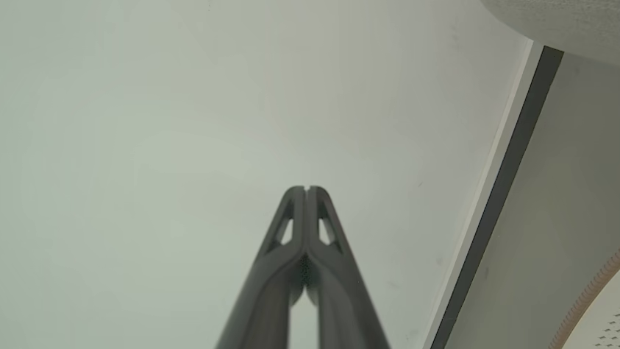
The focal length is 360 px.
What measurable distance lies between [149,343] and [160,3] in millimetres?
816

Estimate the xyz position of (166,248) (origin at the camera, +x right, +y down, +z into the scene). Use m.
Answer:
(-0.313, 0.161, 0.781)

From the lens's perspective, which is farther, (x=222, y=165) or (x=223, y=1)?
(x=222, y=165)

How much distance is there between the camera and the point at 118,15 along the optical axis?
0.559 meters

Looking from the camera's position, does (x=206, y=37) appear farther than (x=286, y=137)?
No

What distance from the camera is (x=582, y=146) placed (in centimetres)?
58.6

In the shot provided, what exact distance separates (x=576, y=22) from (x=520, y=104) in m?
0.475

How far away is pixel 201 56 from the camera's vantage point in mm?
596

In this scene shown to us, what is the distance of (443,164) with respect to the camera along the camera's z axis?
724 mm

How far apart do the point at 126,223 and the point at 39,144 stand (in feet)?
0.711

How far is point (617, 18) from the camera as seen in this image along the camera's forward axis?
19.8 centimetres

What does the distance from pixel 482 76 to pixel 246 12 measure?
1.402 feet

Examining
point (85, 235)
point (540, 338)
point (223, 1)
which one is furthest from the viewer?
point (85, 235)

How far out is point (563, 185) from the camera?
62.1 centimetres

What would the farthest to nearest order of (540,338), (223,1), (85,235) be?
(85,235), (540,338), (223,1)

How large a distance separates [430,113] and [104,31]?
577mm

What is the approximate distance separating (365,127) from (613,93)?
390 mm

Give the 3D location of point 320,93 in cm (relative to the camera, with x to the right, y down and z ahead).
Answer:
(1.8, -14.4, 63.9)

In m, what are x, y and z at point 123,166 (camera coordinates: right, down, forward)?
(-0.355, -0.016, 0.681)

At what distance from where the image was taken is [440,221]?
794 mm

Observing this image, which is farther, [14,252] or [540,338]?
[14,252]

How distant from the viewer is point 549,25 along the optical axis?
0.888 feet

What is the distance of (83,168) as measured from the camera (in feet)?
2.224
